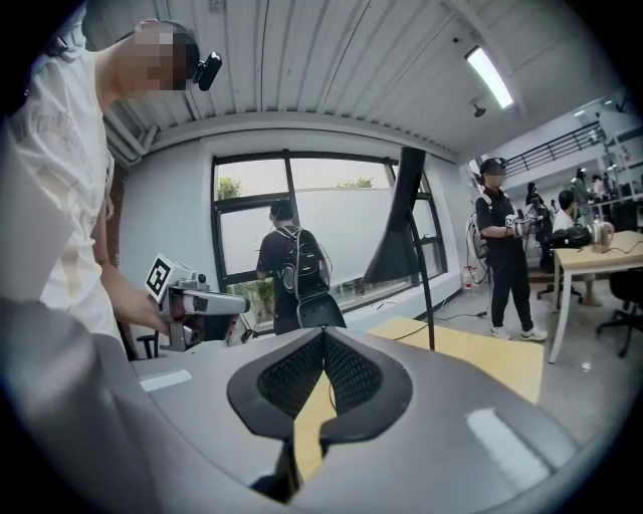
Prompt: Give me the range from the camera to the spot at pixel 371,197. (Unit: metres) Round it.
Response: 2.2

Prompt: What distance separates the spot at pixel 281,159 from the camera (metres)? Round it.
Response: 1.8

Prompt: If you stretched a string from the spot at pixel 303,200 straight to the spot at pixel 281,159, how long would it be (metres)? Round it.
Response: 0.7

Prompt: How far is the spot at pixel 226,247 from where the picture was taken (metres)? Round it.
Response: 1.5

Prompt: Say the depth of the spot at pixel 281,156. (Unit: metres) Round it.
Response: 1.8

